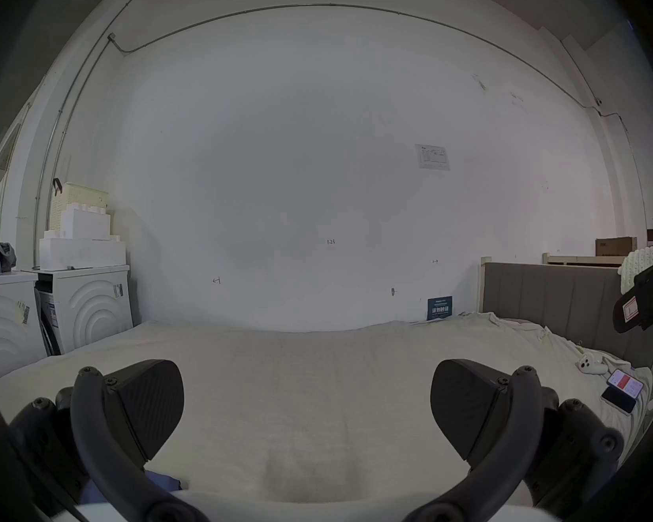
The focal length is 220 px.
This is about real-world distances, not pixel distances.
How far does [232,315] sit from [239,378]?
1.999 feet

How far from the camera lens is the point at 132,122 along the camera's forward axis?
104.5 cm

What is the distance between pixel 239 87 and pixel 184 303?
1.436 m

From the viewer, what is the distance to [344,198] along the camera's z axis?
3.863 feet

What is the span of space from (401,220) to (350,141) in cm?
54.0

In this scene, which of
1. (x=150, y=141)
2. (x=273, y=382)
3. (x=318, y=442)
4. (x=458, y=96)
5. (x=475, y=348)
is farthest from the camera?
(x=458, y=96)

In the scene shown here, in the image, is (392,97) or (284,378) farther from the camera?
(392,97)

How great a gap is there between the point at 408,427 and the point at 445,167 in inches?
54.19

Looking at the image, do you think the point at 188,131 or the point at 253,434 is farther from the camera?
the point at 188,131

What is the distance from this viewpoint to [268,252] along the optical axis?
45.73 inches

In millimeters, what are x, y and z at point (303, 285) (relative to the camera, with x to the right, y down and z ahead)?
(-118, 129, 1177)

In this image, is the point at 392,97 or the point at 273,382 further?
the point at 392,97

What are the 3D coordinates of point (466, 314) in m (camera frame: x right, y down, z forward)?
(0.830, 0.319, 1.143)

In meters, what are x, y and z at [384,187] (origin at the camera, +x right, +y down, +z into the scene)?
(0.331, -0.407, 1.190)

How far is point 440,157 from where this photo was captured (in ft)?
3.962

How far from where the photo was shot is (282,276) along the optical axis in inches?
46.03

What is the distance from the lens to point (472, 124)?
1.216 metres

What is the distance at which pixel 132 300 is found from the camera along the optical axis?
111.5cm

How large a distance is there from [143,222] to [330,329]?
1355mm

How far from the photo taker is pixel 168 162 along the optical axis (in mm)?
1097

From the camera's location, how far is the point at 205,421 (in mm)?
389

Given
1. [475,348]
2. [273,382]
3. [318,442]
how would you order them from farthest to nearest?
[475,348], [273,382], [318,442]

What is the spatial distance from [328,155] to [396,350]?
103.7cm
